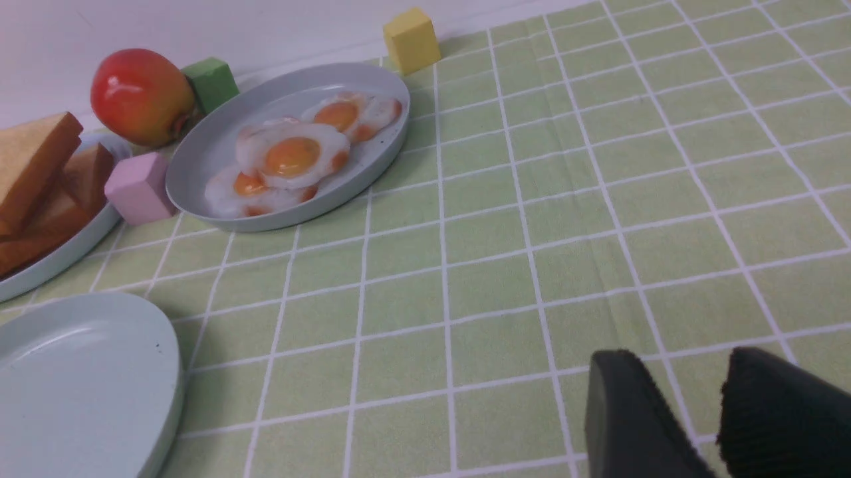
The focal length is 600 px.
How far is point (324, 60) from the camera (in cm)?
56.4
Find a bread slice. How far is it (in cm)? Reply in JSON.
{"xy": [40, 143], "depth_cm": 42.1}
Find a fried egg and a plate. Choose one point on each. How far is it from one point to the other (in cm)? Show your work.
Fried egg: pixel (359, 113), depth ≈ 46.1 cm
Plate: pixel (296, 90), depth ≈ 51.3 cm
Gap in the image plane ≈ 6.7 cm
Depth gap = 51.3 − 46.1 = 5.2 cm
Straight-line distance = √(gap in the image plane² + depth gap²) = √(6.7² + 5.2²) = 8.5 cm
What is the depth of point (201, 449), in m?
0.293
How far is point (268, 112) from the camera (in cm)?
50.5
